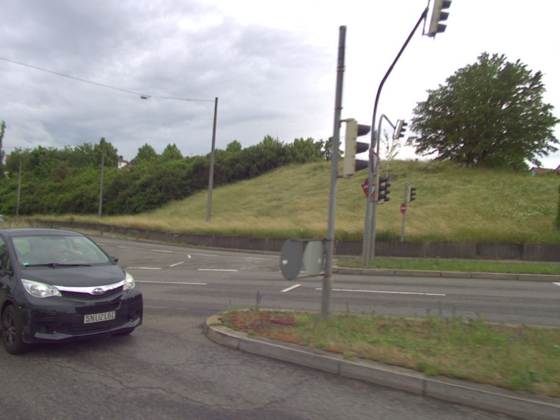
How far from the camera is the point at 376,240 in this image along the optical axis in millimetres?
26040

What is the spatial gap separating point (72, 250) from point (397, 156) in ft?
110

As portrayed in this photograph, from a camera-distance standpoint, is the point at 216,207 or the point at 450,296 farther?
the point at 216,207

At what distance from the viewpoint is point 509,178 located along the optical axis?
35.6m

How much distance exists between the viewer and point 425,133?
4378 cm

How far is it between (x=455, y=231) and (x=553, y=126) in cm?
1860

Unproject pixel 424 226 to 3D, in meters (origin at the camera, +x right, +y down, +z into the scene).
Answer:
(8.48, 0.95, 27.33)

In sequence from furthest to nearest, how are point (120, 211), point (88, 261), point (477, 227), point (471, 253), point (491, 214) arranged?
point (120, 211) > point (491, 214) > point (477, 227) > point (471, 253) > point (88, 261)

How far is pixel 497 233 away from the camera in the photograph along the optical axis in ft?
80.9

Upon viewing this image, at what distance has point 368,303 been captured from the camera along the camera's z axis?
9.72 metres

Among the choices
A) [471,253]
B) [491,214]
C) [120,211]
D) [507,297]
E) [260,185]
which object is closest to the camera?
[507,297]

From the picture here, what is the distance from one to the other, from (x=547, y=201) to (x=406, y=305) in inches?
958

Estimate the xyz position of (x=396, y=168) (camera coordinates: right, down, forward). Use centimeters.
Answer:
(1024, -353, 4109)

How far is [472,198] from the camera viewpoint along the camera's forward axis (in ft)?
102

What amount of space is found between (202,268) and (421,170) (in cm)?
2791

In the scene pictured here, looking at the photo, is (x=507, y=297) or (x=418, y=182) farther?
(x=418, y=182)

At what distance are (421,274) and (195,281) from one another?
680cm

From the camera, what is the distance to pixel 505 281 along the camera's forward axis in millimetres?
13305

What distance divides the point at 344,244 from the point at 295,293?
15737 millimetres

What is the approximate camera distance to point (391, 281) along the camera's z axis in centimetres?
1344

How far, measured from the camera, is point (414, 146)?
1881 inches

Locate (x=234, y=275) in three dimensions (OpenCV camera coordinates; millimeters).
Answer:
(-1527, 2127, 14653)

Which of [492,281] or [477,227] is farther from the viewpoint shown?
[477,227]
